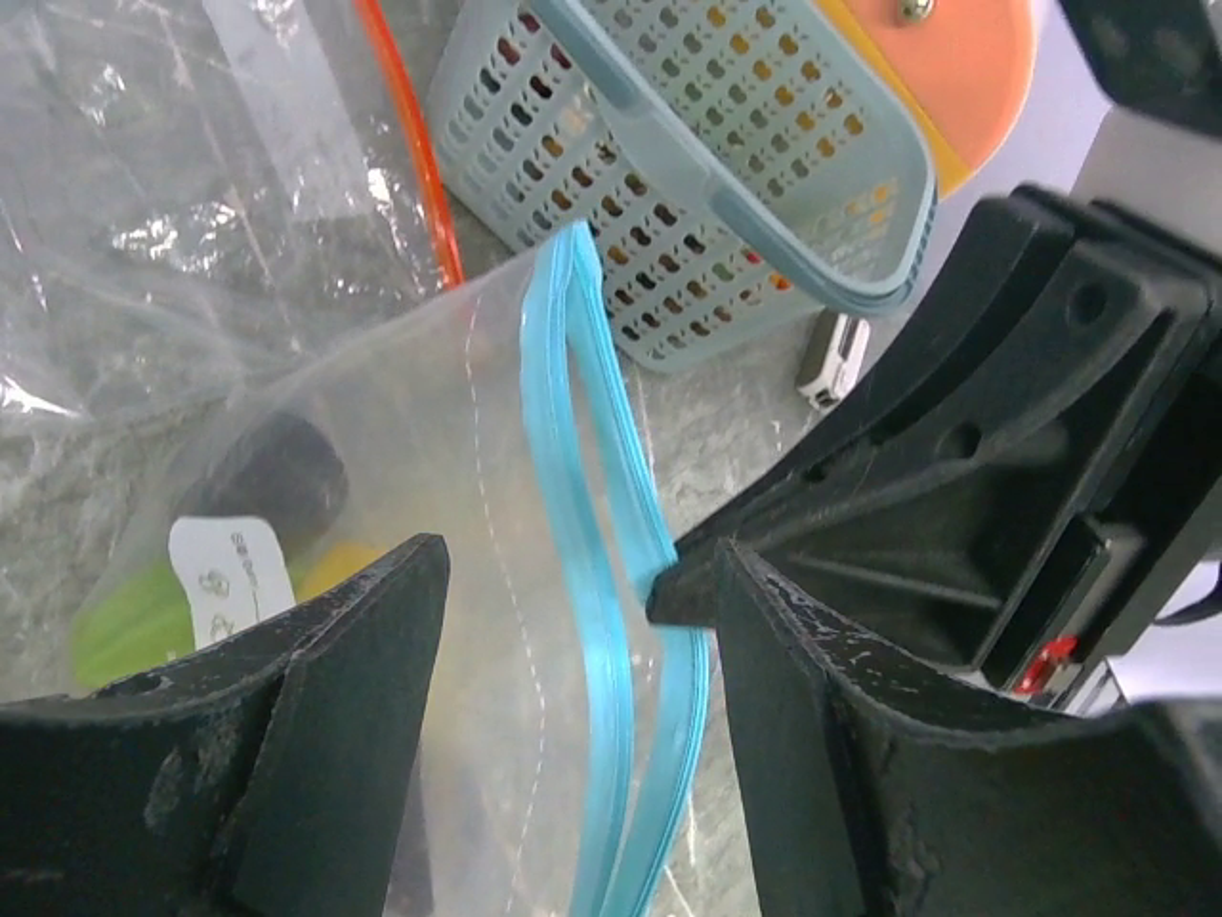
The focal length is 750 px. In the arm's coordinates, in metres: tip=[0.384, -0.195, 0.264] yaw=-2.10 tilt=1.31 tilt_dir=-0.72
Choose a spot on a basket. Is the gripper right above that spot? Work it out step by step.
Basket: at (554, 134)
Going straight down, the gripper lands at: (309, 672)
Gap right in the picture ~ 0.056 m
Gap up in the picture ~ 0.261 m
Picture right, in the arm's axes = (cos(yaw), sin(yaw)) = (cos(-2.10), sin(-2.10)) = (-0.505, -0.863)
Picture up, in the arm's axes = (-sin(yaw), cos(yaw)) = (0.863, -0.505)
Move = gap right * picture right + gap up * picture up = 0.056 * (-0.505, -0.863) + 0.261 * (0.863, -0.505) = (0.197, -0.180) m
New position = tip + move = (0.384, -0.195) + (0.197, -0.180) = (0.581, -0.375) m
Length of the move = sqrt(0.197**2 + (-0.180)**2) = 0.267 m
Lined up (within 0.02 m)? 0.267 >= 0.02, so no
